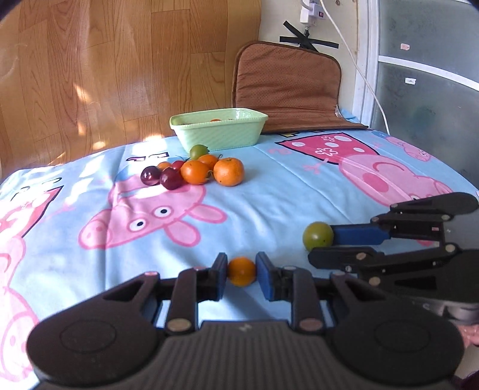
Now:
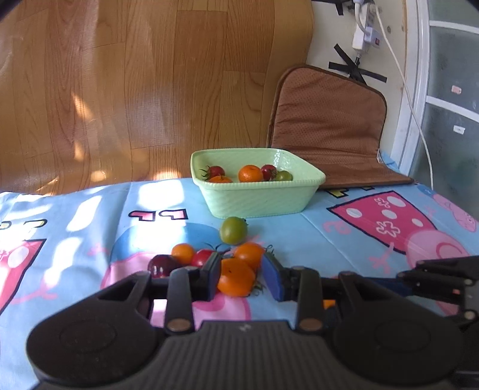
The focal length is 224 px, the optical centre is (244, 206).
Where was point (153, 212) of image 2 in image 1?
[144, 156]
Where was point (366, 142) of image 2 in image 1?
[323, 100]
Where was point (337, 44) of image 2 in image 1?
[286, 21]
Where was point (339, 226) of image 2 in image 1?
[282, 150]
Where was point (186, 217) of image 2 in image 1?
[167, 156]
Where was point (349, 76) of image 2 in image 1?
[299, 45]
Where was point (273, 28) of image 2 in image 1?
[227, 17]
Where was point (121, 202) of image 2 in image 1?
[120, 155]
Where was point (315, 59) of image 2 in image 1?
[266, 36]
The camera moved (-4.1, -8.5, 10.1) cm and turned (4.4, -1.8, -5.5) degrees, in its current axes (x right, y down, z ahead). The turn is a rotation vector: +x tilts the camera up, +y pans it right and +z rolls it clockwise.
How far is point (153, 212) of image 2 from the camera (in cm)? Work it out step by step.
In image 1: (144, 156)
Lens distortion: too large to triangulate
Estimated depth ≈ 28.0 cm
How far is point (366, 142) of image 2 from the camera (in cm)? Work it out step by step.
In image 1: (323, 100)
Lens distortion: too large to triangulate
Estimated depth ≈ 54.6 cm
